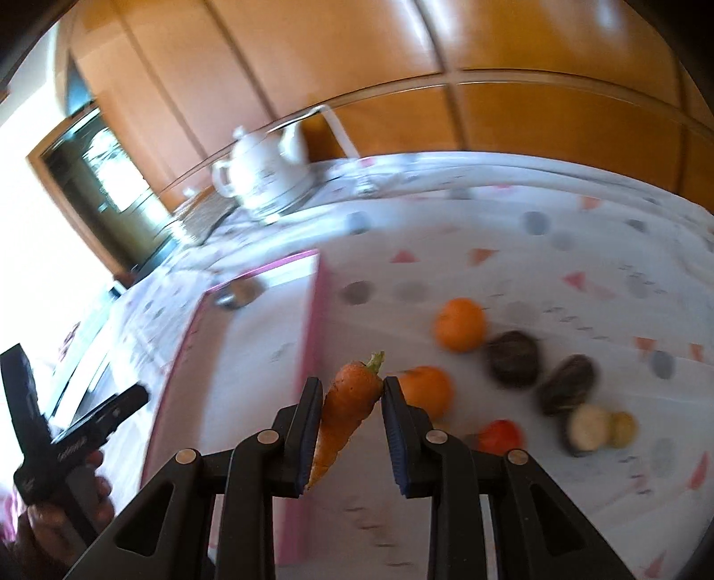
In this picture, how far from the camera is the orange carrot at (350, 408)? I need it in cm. 10.7cm
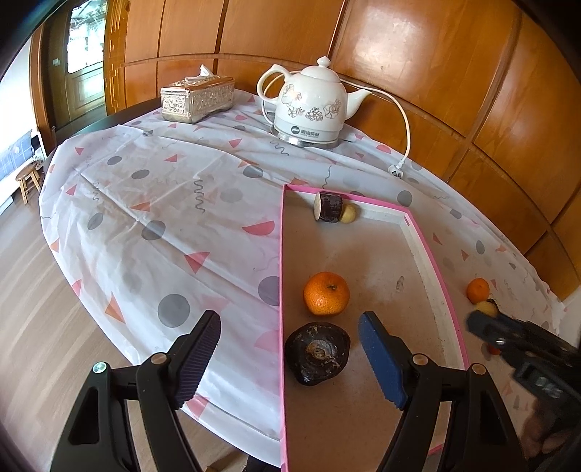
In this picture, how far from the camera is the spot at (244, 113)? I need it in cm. 48.5cm
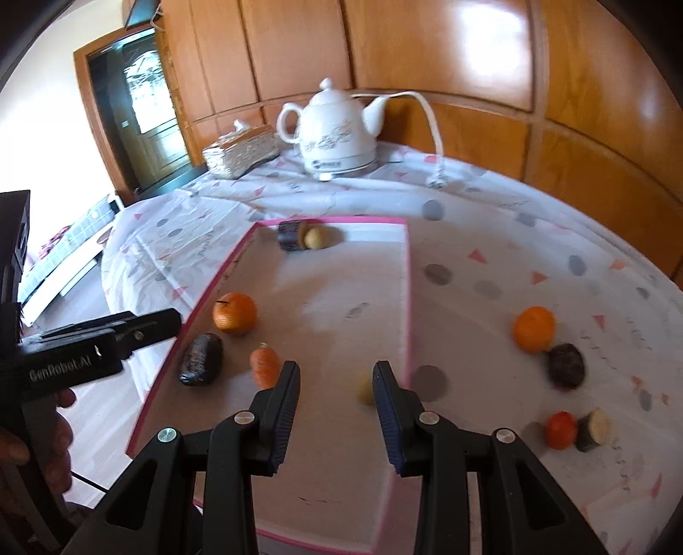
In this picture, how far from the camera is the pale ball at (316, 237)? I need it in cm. 28.4cm
